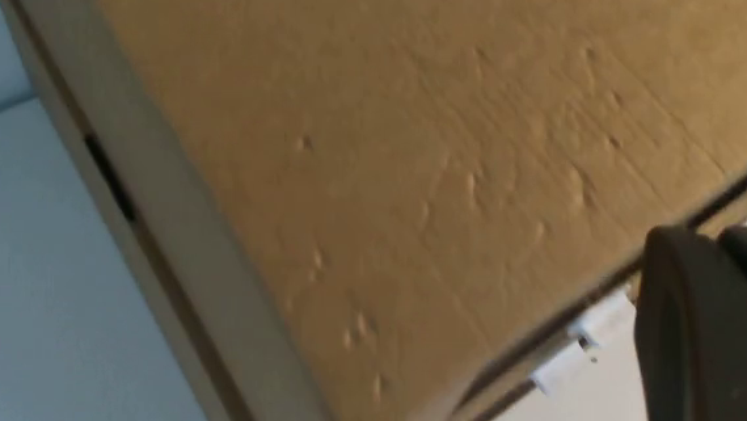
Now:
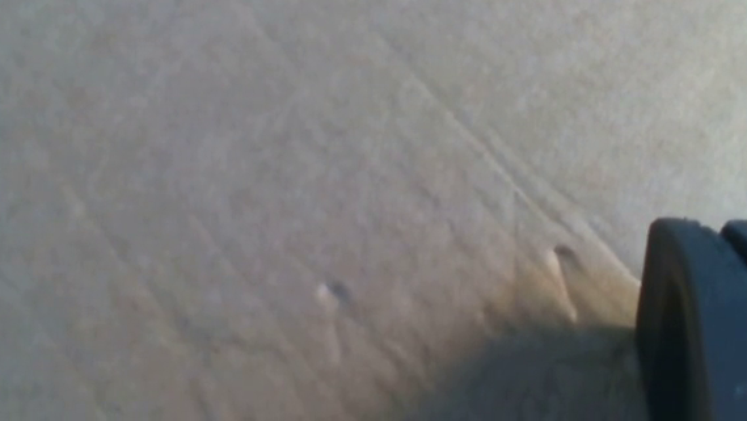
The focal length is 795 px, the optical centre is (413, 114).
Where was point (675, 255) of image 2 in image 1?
on the gripper
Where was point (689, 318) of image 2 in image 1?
on the gripper
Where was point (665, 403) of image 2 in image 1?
on the gripper
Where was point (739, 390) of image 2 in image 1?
on the gripper
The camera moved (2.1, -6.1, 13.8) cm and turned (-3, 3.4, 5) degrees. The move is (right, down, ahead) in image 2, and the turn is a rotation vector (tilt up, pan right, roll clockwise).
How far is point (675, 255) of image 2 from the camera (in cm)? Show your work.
Same point in image 1: it moves with the camera, so can't triangulate
Depth: about 10.5 cm
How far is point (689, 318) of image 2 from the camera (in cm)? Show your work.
Same point in image 1: it moves with the camera, so can't triangulate
Depth: about 9.0 cm
